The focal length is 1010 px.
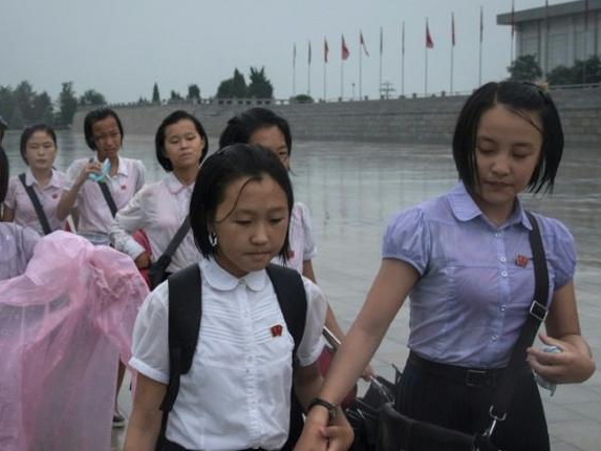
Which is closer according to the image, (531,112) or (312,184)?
(531,112)

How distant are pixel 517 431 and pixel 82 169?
3.27 metres

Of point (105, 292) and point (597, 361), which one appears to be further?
point (597, 361)

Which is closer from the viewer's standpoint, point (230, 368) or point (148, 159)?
point (230, 368)

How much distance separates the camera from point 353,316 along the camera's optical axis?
7024 millimetres

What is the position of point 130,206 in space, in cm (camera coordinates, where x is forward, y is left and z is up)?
(414, 70, 8)

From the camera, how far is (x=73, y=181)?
16.5 feet

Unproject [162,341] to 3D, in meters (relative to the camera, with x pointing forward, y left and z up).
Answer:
(2.05, 0.28, -0.24)

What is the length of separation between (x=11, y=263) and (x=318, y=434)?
4.95ft

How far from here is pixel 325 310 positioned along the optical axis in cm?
223

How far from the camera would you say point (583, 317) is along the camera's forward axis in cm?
710

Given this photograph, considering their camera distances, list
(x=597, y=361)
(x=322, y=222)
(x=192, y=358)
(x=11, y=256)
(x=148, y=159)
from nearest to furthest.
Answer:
(x=192, y=358), (x=11, y=256), (x=597, y=361), (x=322, y=222), (x=148, y=159)

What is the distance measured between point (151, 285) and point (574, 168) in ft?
72.2

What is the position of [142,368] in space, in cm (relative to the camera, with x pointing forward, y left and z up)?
(205, 32, -29)

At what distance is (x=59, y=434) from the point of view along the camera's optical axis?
3.06 m

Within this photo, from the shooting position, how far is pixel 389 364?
5.71 m

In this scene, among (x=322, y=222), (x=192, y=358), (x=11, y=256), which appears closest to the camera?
(x=192, y=358)

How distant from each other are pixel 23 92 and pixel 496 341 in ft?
186

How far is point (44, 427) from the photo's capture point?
3.03 meters

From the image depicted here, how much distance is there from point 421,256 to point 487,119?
0.33 m

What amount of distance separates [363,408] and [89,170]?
2.89m

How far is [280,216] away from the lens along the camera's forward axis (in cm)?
206

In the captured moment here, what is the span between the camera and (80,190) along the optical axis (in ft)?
16.8
